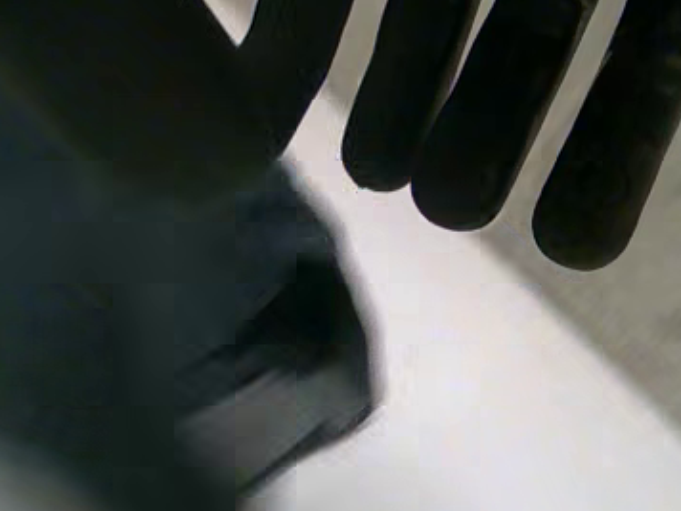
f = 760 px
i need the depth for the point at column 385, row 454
Approx. 41.7 centimeters.
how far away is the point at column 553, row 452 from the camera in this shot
Approx. 51.6 centimeters.
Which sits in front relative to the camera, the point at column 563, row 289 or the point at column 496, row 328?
The point at column 496, row 328.
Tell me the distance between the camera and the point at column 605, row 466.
Approx. 54.1 centimeters.
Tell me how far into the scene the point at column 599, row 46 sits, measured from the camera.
Approx. 67.8 centimeters.
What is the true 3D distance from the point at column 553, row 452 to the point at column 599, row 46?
Approx. 37.4 centimeters.
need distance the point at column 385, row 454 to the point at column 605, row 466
Approx. 21.1 centimeters.
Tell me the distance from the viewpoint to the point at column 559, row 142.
Approx. 71.1 centimeters.
